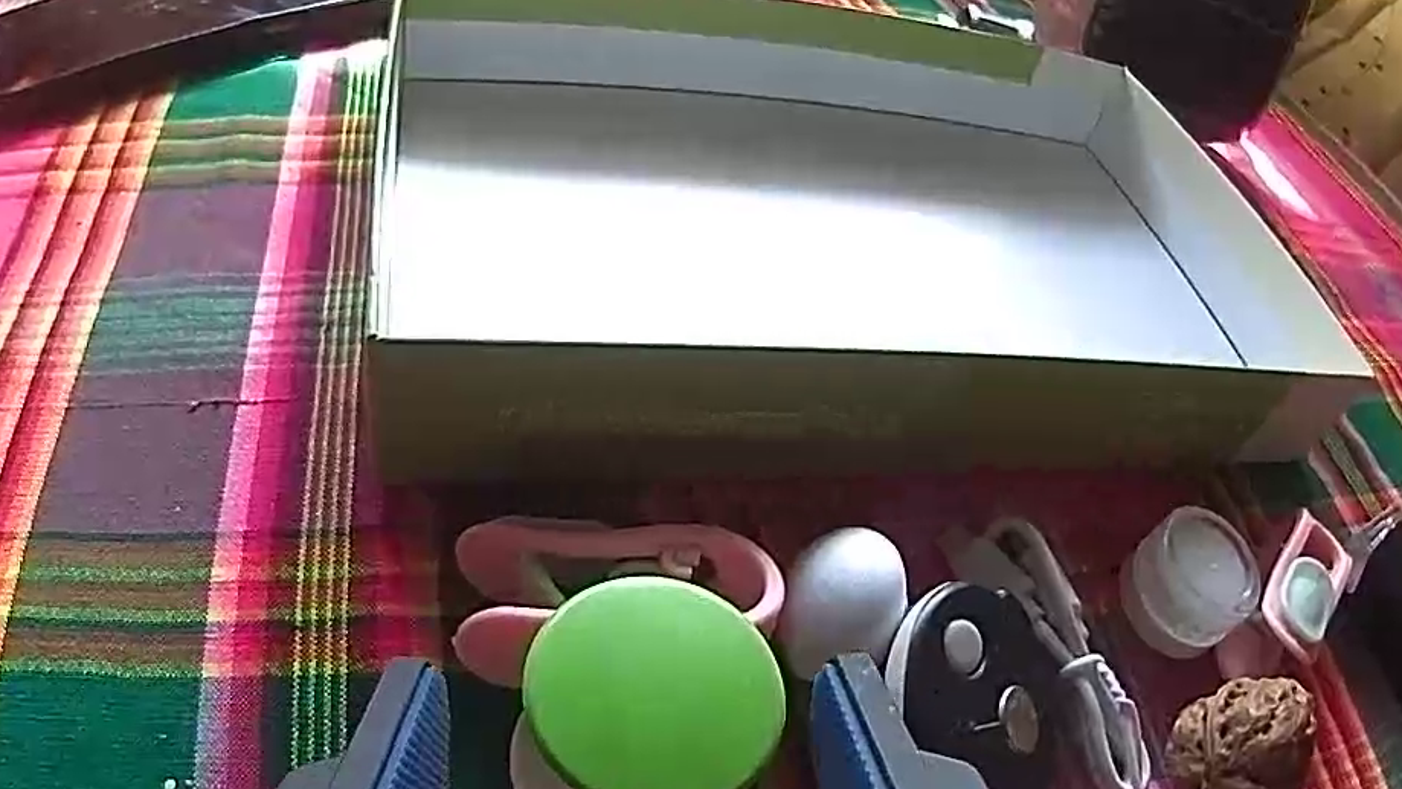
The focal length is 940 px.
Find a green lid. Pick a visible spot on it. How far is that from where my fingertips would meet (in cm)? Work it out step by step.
Where the fingertips would meet: at (624, 685), depth ≈ 13.1 cm
Green lid: at (656, 699), depth ≈ 11.4 cm
Ahead = object depth - fingertip depth = 11.4 - 13.1 = -1.7 cm
Right of the fingertips ≈ 0.4 cm
Down from the fingertips ≈ -0.3 cm
Straight-line distance = √(ahead² + right² + down²) = √((-1.7)² + 0.4² + (-0.3)²) = 1.8 cm
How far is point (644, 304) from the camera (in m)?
0.204
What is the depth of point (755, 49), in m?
0.259
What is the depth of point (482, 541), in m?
0.144
